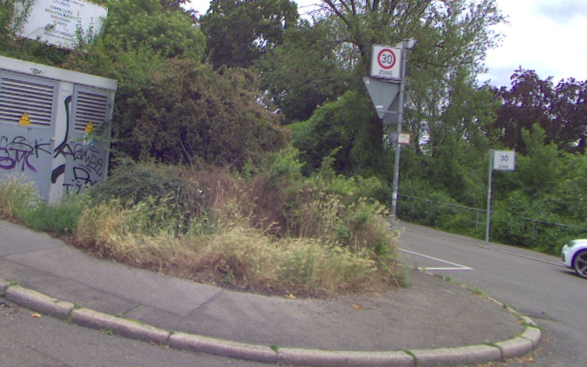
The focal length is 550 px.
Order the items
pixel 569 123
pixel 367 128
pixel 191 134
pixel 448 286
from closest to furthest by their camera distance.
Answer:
pixel 448 286
pixel 191 134
pixel 367 128
pixel 569 123

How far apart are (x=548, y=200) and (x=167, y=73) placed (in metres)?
14.4

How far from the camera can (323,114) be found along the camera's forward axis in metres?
31.3

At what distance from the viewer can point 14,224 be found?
25.0 feet

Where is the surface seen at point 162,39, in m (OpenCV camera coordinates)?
(-3.14, -3.31, 12.78)

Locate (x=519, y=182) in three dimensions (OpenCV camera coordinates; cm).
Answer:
(787, -8, 2070)

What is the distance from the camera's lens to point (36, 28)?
11701 millimetres

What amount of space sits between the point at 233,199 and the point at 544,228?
14.0 m

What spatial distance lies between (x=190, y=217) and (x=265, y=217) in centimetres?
123

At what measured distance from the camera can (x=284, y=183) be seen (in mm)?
9470

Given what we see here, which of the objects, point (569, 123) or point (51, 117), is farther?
point (569, 123)

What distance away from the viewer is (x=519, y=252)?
1793 centimetres

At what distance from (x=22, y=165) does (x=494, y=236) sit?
15.7 meters

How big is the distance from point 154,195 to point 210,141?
113 inches

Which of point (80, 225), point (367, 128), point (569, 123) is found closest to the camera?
point (80, 225)

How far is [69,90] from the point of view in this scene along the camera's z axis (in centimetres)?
985

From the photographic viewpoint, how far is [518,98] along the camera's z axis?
39586 mm

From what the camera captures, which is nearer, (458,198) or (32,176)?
(32,176)

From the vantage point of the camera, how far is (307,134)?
101 feet

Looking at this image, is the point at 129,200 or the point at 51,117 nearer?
the point at 129,200

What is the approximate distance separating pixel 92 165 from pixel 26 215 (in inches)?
116

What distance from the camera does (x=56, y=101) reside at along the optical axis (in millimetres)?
9669

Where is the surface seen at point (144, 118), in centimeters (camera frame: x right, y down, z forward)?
(-280, -116, 1003)
